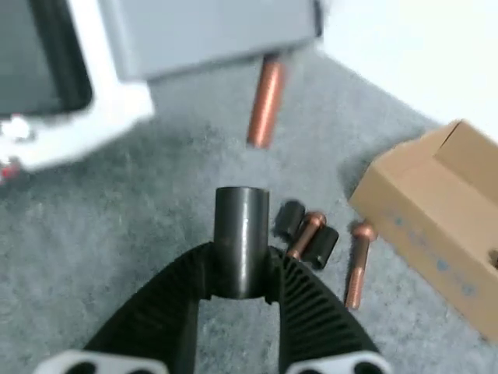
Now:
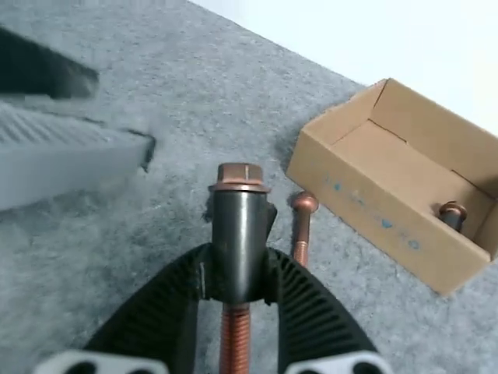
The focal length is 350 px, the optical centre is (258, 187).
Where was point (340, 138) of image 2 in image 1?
[405, 172]
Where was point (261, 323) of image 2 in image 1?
hidden
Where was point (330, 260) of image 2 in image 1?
[382, 290]
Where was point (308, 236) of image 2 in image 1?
[365, 264]
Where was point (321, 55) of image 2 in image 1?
[395, 89]
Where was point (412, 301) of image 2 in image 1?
[460, 343]
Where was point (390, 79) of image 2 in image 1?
[462, 121]
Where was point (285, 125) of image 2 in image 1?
[352, 154]
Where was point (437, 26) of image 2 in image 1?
out of view
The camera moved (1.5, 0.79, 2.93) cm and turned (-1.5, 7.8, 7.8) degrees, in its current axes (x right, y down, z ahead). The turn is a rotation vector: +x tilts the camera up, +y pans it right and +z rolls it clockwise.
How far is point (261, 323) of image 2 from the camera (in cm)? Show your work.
Match in image 1: hidden, so can't triangulate
Depth by eye ~ 21.2 cm
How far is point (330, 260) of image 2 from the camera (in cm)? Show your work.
Match in image 1: (382, 290)
Lens distortion: small
Corrected for the turn = (382, 290) rotated by (1.5, -7.8, -7.8) degrees = (341, 263)
Disparity in x = 341 - 330 = 11 px
Pixels from centre = 341 - 258 = 83 px
Depth = (focal length * move right - pixels from centre * move ahead) / disparity = (350 * 1.5 - 83 * 2.93) / 11 = (525 - 243.19) / 11 = 281.81 / 11 = 25.6 cm
